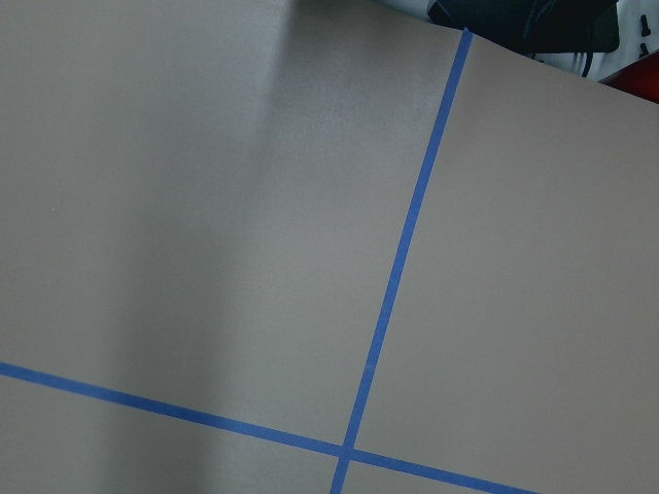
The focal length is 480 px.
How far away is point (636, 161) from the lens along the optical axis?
466 mm

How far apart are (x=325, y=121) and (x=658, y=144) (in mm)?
332

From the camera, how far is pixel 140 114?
411 mm

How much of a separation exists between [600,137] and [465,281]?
196 millimetres

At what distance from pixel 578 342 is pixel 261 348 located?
0.992 feet

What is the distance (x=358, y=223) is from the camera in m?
0.433

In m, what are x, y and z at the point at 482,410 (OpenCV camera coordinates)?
(0.143, 0.155, 0.445)

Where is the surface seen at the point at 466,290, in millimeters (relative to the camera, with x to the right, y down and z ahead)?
(128, 43, 444)

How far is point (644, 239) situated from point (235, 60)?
16.79 inches

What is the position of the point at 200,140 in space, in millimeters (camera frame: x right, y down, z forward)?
(-114, -92, 417)

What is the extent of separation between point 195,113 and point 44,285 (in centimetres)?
19.4

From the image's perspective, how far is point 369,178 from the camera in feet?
1.426

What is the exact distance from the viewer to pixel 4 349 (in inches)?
15.55

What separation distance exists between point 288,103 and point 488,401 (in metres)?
0.332

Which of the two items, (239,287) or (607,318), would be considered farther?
(607,318)

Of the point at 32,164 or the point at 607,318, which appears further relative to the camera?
the point at 607,318

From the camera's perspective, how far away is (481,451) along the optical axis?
0.444m

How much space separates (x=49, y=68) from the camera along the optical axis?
1.323 feet

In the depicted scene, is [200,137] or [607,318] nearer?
[200,137]

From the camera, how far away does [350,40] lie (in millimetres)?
435

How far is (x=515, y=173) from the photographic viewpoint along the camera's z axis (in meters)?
0.452
